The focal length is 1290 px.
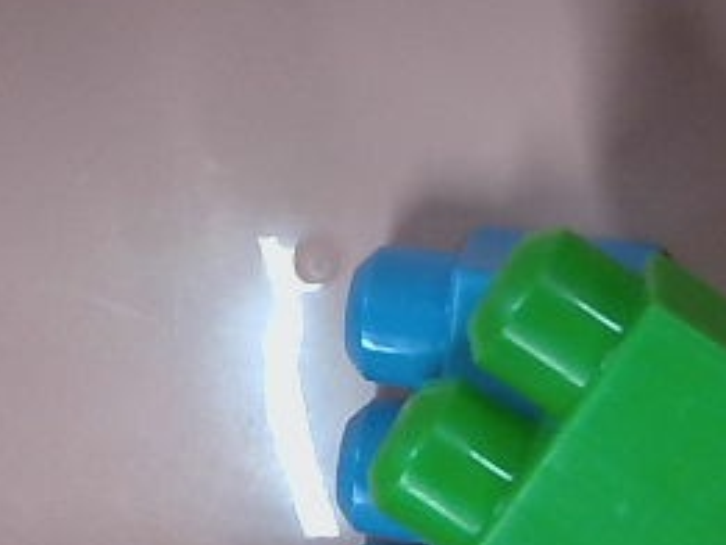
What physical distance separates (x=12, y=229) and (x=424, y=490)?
120 millimetres

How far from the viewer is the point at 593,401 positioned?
0.205 metres

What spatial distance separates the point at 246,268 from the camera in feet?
0.918

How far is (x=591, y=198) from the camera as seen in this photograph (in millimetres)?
260

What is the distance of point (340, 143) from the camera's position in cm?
26.8

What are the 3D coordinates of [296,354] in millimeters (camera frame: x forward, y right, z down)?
(283, -14, 18)

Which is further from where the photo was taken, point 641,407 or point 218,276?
point 218,276

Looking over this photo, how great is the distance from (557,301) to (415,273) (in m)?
0.045

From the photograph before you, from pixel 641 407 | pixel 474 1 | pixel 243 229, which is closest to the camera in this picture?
pixel 641 407

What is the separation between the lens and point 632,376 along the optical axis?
0.665 feet

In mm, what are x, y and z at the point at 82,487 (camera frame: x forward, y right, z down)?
(303, -64, 49)

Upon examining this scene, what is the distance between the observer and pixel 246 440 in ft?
0.954

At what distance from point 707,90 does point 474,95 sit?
0.046 metres

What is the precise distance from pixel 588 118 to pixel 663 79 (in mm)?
17

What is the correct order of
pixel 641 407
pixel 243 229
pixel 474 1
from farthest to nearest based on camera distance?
pixel 243 229 > pixel 474 1 > pixel 641 407

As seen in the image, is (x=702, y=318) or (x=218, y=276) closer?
(x=702, y=318)

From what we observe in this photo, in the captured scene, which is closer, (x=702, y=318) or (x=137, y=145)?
(x=702, y=318)

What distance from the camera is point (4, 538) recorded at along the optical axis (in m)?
0.311

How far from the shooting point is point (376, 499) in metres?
0.231

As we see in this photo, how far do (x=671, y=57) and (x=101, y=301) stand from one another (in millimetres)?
134

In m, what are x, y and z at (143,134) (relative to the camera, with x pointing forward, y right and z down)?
(0.277, -0.047, -0.029)

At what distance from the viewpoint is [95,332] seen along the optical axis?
292 millimetres
